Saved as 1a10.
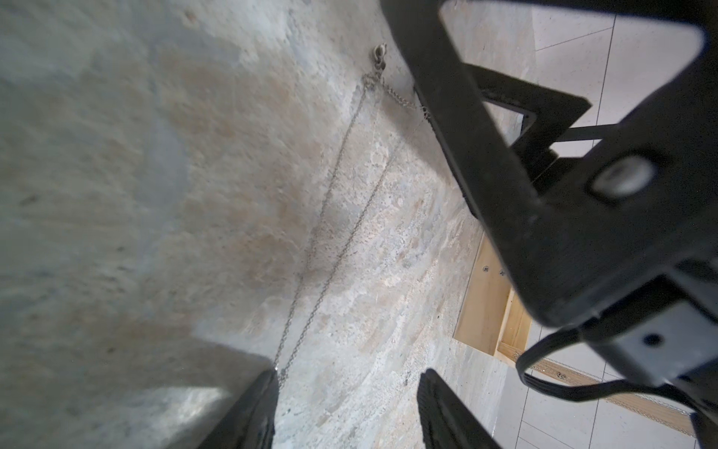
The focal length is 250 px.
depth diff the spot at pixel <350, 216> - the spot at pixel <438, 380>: 3.1 centimetres
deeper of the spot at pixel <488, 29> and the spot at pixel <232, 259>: the spot at pixel <488, 29>
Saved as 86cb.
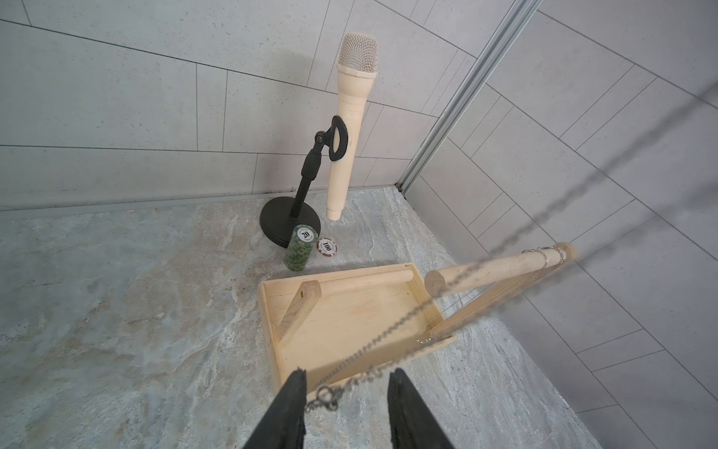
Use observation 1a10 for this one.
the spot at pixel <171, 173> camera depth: 6.4 centimetres
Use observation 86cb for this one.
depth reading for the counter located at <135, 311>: 28.8 centimetres
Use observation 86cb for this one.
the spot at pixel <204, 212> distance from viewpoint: 40.2 centimetres
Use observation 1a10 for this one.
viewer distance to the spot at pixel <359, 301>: 13.0 centimetres
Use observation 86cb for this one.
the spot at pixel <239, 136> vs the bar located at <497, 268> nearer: the bar located at <497, 268>
